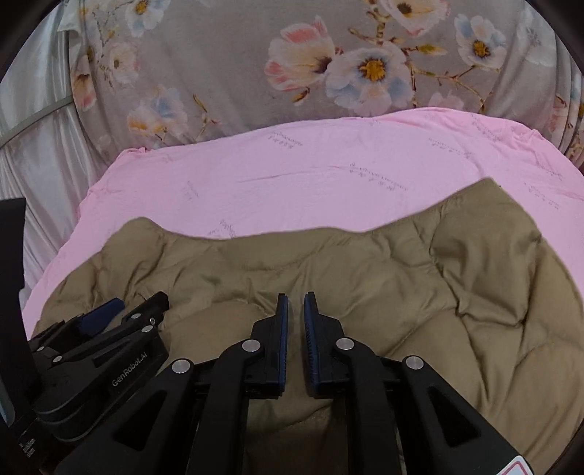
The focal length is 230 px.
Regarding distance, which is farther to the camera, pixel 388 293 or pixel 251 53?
pixel 251 53

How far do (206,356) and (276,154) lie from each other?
1.288 feet

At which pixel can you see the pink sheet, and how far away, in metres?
[329, 183], 0.323 metres

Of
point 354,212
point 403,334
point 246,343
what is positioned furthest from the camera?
point 354,212

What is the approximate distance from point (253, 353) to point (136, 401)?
45 millimetres

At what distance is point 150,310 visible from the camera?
12.3 cm

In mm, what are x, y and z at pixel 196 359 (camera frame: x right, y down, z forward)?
(-50, 59, 99)

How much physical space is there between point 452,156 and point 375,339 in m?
0.390

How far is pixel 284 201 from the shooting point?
31.5 centimetres

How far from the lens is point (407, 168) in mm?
311

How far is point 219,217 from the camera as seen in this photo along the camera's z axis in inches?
12.80

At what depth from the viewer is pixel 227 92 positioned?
477mm

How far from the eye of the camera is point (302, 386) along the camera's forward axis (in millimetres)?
88

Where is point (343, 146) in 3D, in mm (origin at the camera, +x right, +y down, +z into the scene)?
(93, -186, 387)

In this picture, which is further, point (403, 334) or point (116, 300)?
point (116, 300)

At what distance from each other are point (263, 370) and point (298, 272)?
0.263 feet

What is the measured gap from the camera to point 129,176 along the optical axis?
1.604 feet

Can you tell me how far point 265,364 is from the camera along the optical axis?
7.1 cm
